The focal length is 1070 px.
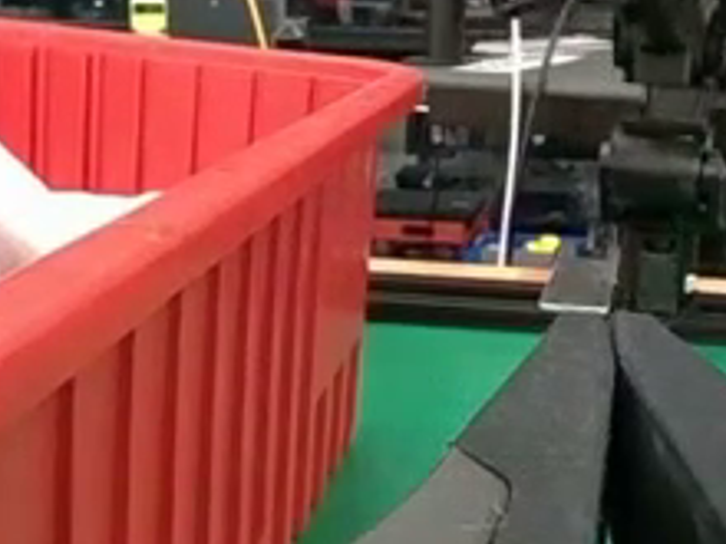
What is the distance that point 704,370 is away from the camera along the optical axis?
8.8 centimetres

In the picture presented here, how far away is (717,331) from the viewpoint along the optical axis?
74.7cm

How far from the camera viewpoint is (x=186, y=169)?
60.4cm

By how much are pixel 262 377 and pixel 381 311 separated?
1.420 feet

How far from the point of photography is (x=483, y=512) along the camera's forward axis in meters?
0.066

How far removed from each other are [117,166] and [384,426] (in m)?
0.213

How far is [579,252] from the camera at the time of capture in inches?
35.67

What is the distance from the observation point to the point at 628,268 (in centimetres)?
77.0

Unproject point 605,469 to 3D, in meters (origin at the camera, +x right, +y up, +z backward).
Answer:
(0.018, -0.014, -0.078)

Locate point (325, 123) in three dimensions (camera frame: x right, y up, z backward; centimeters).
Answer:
(-1.4, 6.1, -44.1)

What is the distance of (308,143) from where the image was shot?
1.327ft

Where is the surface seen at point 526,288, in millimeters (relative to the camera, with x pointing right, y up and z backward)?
(134, -13, -861)

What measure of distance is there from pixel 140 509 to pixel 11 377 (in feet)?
0.355

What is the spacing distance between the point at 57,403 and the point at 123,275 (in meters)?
0.031

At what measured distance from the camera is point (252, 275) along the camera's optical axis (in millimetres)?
371

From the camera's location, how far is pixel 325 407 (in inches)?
20.54

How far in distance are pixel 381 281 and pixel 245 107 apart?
0.329m
